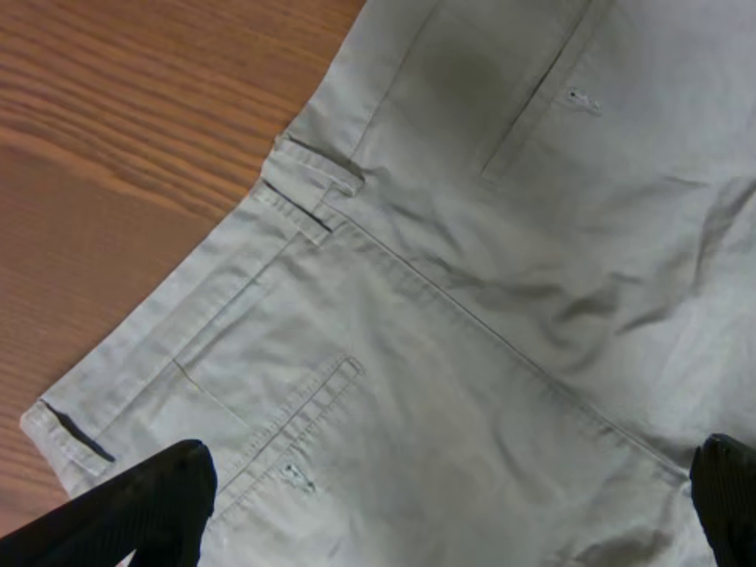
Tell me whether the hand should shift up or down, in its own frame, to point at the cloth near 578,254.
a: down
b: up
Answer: a
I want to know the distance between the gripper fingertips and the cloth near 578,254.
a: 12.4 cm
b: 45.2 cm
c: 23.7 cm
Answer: c
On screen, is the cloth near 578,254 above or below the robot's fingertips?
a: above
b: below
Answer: a
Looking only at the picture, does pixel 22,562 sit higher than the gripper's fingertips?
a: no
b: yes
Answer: a
